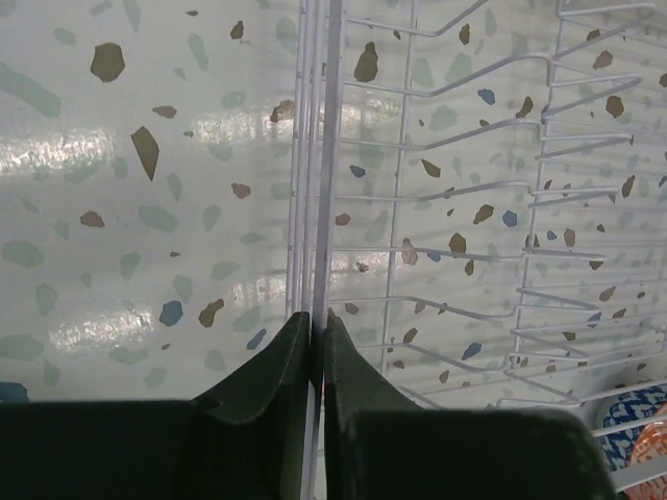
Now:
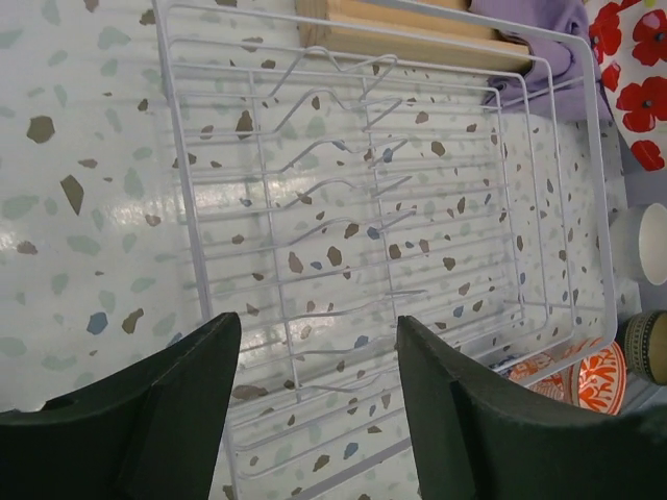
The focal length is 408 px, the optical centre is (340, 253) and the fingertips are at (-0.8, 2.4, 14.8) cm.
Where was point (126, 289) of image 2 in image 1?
[205, 274]
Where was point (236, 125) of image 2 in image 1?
[356, 62]
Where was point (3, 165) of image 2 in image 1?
[62, 110]
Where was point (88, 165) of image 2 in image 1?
[165, 113]
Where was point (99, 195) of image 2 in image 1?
[178, 155]
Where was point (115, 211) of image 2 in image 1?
[196, 177]
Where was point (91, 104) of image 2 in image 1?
[170, 27]
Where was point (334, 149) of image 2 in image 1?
[479, 103]
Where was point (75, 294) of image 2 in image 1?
[147, 278]
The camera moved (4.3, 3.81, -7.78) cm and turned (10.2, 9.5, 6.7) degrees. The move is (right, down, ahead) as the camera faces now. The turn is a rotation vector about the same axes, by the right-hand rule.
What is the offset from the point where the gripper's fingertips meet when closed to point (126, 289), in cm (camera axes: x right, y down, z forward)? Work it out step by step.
In image 1: (205, 274)
Lens distortion: small
With the camera's turn undone = (205, 274) rotated by (-10.2, -9.5, -6.7) degrees = (128, 374)
Shift in y = 374 − 289 = 85 px
Pixels from centre = 374 − 253 = 121 px
Depth = (focal length × move down − pixels from centre × move ahead) ÷ shift = (408 × 3.81 − 121 × (-7.78)) ÷ 85 = (1554.48 − (-941.38)) ÷ 85 = 2495.86 ÷ 85 = 29.4 cm
Right of the camera = (x − centre x) × depth ÷ focal length = (126 − 340) × 29.4 ÷ 408 = -15.4 cm
Down from the camera = (y − centre y) × depth ÷ focal length = (289 − 253) × 29.4 ÷ 408 = 2.6 cm
Offset = (right, down, depth) − fingertips = (-15.4, 2.6, 29.4) − (-0.8, 2.4, 14.8) = (-14.6, 0.2, 14.6) cm
Would closing now pinch that exact spot? no
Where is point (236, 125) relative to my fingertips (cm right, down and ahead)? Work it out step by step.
In image 1: (356, 62)
Lens distortion: small
With the camera's turn undone = (356, 62) rotated by (-10.2, -9.5, -6.7) degrees = (272, 146)
Shift in x = 272 − 236 = 36 px
Pixels from centre = 272 − 340 = -68 px
Depth = (focal length × move right − pixels from centre × move ahead) ÷ shift = (408 × 4.3 − (-68) × (-7.78)) ÷ 36 = (1754.4 − 529.04) ÷ 36 = 1225.36 ÷ 36 = 34.0 cm
Right of the camera = (x − centre x) × depth ÷ focal length = (236 − 340) × 34.0 ÷ 408 = -8.7 cm
Down from the camera = (y − centre y) × depth ÷ focal length = (125 − 253) × 34.0 ÷ 408 = -10.7 cm
Offset = (right, down, depth) − fingertips = (-8.7, -10.7, 34.0) − (-0.8, 2.4, 14.8) = (-7.9, -13.1, 19.2) cm
Would closing now pinch that exact spot? no
